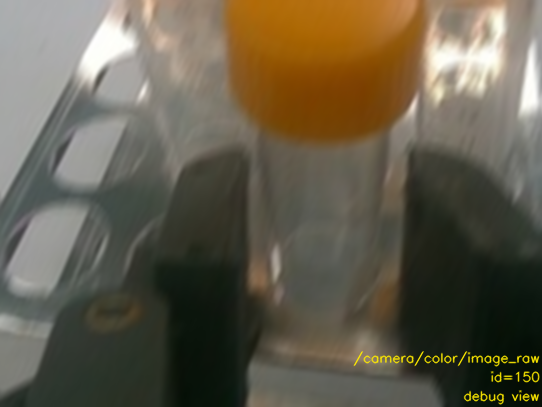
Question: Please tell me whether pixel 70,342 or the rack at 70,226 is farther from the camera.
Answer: The rack at 70,226.

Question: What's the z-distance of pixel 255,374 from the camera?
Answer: Around 10.1 cm.

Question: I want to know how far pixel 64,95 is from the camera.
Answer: Around 14.9 cm.

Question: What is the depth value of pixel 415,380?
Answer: Around 9.2 cm.

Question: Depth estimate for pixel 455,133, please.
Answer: Around 9.1 cm.

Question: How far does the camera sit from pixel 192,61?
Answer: Around 8.9 cm.

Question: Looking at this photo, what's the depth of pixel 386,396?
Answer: Around 10.7 cm.

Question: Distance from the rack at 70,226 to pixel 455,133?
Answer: Around 7.4 cm.

